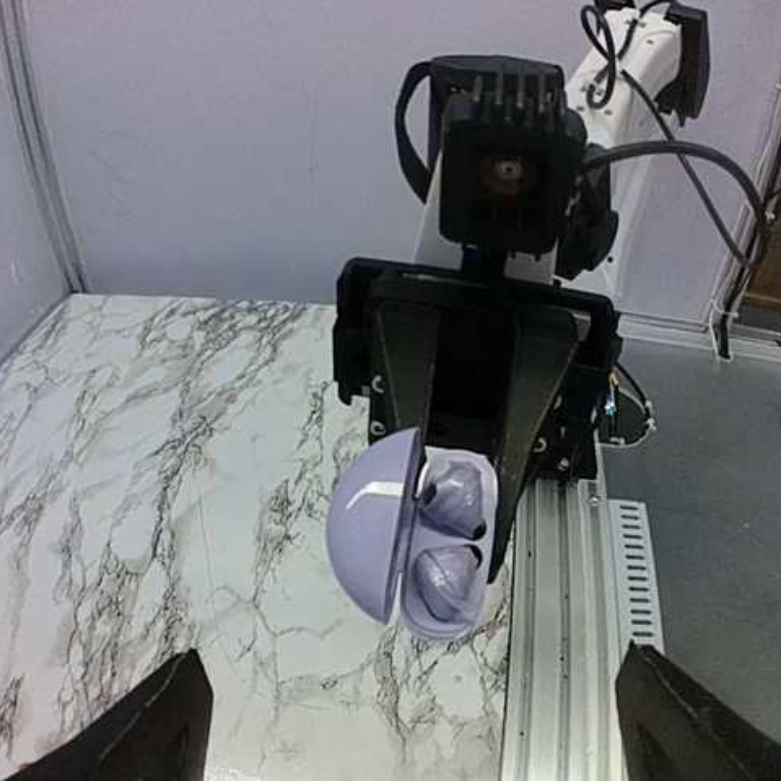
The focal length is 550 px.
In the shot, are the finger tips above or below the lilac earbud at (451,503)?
Below
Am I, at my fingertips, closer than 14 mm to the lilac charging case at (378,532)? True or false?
False
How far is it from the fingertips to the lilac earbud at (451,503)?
50 mm
